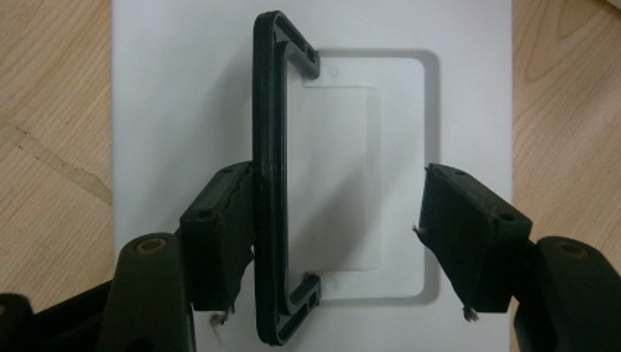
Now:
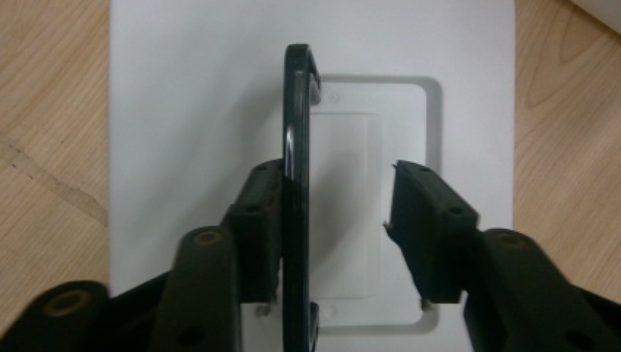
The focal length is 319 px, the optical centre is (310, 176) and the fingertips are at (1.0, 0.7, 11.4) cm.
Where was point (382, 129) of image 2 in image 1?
[381, 104]
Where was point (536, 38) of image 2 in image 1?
[534, 14]
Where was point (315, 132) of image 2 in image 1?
[314, 107]
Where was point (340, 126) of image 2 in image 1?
[339, 100]
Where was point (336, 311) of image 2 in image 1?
[338, 284]
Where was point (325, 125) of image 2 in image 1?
[325, 99]
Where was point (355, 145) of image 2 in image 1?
[354, 120]
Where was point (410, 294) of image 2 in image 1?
[415, 266]
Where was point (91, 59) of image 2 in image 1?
[95, 41]
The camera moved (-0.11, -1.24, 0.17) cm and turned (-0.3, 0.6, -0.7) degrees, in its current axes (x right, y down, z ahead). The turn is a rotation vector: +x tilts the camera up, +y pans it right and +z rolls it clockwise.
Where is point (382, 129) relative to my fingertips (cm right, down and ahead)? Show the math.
Same point in image 1: (381, 104)
Lens distortion: small
With the camera's turn undone = (381, 104) rotated by (0.3, -0.6, 0.7) degrees = (378, 103)
Parallax in y = 103 − 129 = -26 px
Pixels from centre = 103 − 176 = -73 px
Depth = (focal length × move down − pixels from centre × move ahead) / parallax = (319 × (-1.24) − (-73) × 0.17) / (-26) = (-395.56 − (-12.41)) / (-26) = -383.15 / (-26) = 14.7 cm
Right of the camera = (x − centre x) × depth / focal length = (382 − 310) × 14.7 / 319 = 3.3 cm
Down from the camera = (y − centre y) × depth / focal length = (129 − 176) × 14.7 / 319 = -2.2 cm
Offset = (right, down, depth) − fingertips = (3.3, -2.2, 14.7) − (1.0, 0.7, 11.4) = (2.3, -2.9, 3.3) cm
Between the fingers? no
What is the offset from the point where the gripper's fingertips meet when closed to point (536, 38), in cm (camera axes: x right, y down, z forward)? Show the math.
Same point in image 1: (534, 14)
Lens distortion: small
With the camera's turn undone = (534, 14) rotated by (0.3, -0.6, 0.7) degrees = (532, 16)
Parallax in y = 16 − 38 = -22 px
Pixels from centre = 16 − 176 = -160 px
Depth = (focal length × move down − pixels from centre × move ahead) / parallax = (319 × (-1.24) − (-160) × 0.17) / (-22) = (-395.56 − (-27.2)) / (-22) = -368.36 / (-22) = 16.7 cm
Right of the camera ≈ 12.0 cm
Down from the camera ≈ -7.3 cm
Offset = (right, down, depth) − fingertips = (12.0, -7.3, 16.7) − (1.0, 0.7, 11.4) = (11.0, -8.0, 5.3) cm
Between the fingers? no
